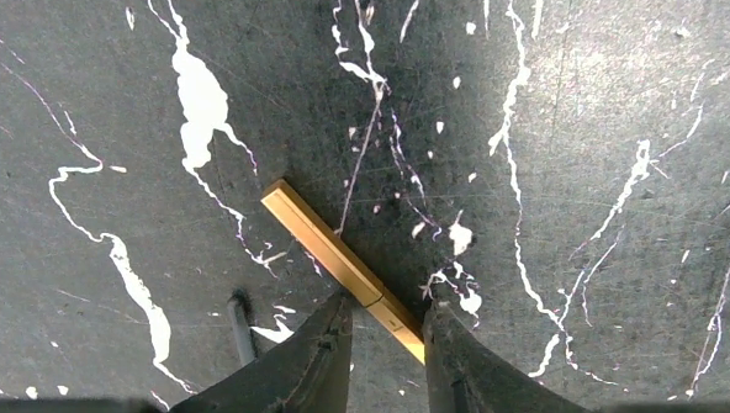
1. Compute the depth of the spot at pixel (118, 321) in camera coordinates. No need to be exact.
160 mm
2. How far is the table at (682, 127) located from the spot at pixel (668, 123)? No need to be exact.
3 mm
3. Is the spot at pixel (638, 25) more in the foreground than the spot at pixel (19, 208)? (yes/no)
yes
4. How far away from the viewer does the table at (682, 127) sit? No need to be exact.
114 mm
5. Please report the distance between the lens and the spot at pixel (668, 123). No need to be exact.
114 mm
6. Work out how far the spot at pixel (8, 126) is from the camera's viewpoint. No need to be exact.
128 mm
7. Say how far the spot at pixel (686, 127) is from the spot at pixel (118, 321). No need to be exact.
159 mm
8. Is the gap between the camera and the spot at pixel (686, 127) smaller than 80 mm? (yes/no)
no
